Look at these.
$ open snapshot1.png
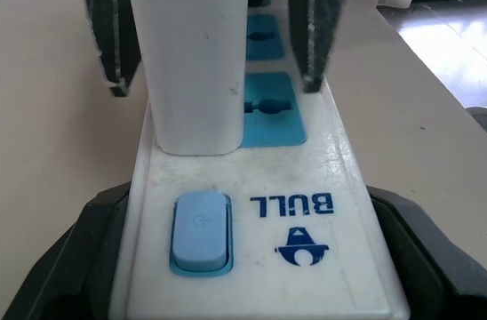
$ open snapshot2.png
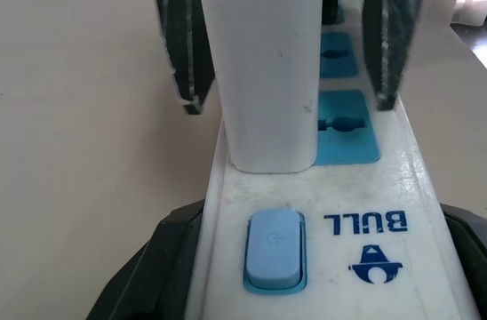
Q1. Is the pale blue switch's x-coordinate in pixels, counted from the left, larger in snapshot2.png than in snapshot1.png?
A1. yes

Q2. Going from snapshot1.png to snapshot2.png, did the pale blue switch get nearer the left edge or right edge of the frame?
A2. right edge

